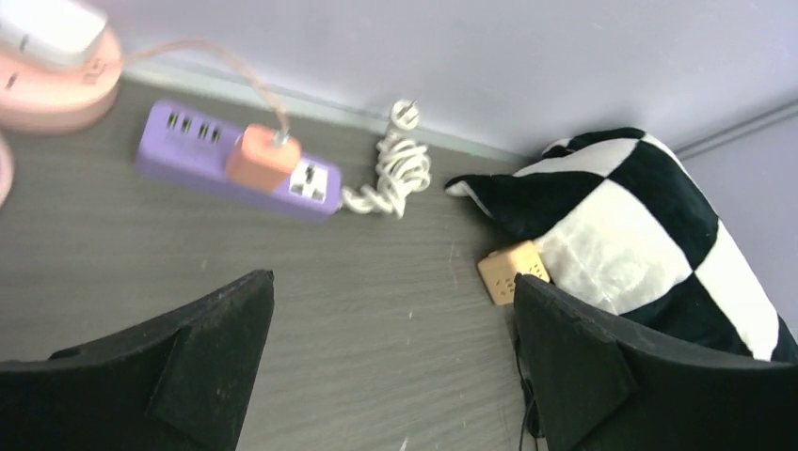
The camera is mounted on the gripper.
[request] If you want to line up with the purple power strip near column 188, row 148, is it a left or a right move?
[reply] That's left.
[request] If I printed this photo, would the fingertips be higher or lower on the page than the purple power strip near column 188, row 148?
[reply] In the photo, the fingertips appear lower than the purple power strip near column 188, row 148.
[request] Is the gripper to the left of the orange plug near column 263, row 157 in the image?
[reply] no
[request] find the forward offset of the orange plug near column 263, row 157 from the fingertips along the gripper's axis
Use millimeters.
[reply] 140 mm forward.
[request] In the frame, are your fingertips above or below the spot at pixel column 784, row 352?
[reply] The fingertips appear above the spot at pixel column 784, row 352 in the frame.
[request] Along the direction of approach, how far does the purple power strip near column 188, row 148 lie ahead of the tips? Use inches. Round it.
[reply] Around 6 in to go.
